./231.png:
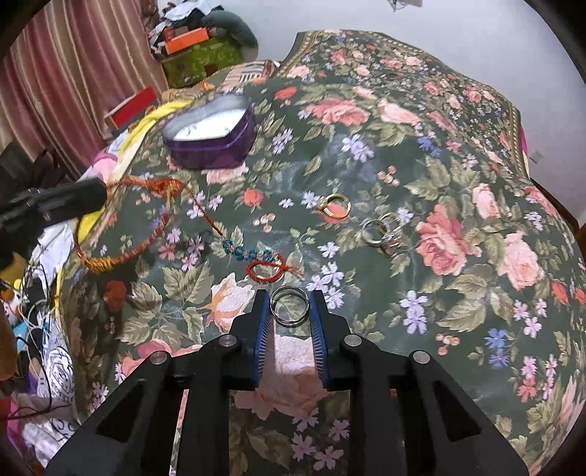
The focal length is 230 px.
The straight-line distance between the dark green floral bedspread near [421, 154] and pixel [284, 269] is 154 millimetres.
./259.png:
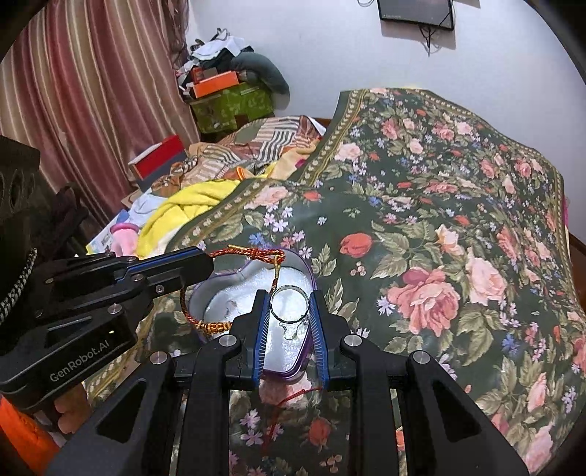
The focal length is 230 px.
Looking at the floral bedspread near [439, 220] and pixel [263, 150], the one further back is pixel [263, 150].
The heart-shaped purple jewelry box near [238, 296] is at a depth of 174 millimetres.
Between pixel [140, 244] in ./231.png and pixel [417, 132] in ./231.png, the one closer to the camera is pixel [140, 244] in ./231.png.
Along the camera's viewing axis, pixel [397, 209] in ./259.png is 235 millimetres out.
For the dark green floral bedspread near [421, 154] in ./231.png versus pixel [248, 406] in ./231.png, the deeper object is the dark green floral bedspread near [421, 154] in ./231.png.
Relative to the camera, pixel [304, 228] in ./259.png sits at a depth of 230 millimetres.
